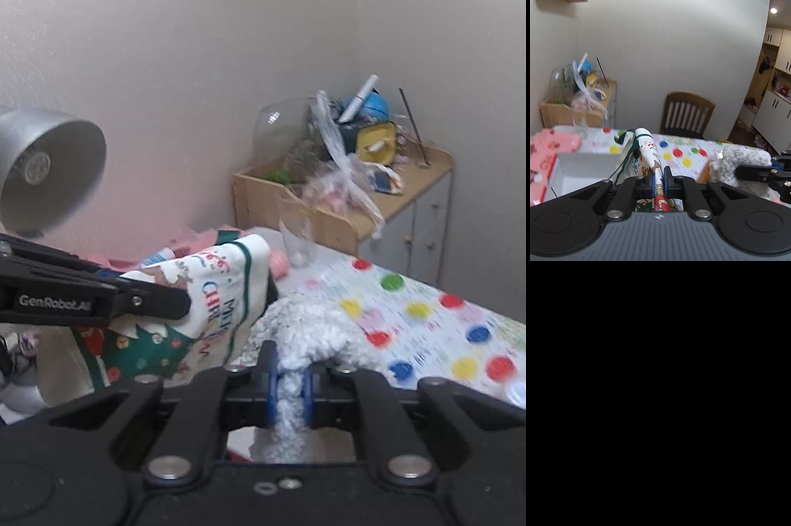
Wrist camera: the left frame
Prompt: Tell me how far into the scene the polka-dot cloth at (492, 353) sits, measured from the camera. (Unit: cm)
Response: 53.2 centimeters.

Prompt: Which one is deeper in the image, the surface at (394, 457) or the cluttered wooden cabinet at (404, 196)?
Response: The cluttered wooden cabinet at (404, 196).

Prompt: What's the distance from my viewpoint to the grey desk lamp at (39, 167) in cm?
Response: 37.6 centimeters.

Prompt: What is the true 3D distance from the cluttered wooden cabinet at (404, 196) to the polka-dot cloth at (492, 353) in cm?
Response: 53.1 centimeters.

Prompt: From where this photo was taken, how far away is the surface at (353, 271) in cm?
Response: 75.0 centimeters.

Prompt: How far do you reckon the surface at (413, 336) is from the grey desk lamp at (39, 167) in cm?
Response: 55.7 centimeters.

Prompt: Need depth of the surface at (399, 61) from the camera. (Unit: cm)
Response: 112.9 centimeters.

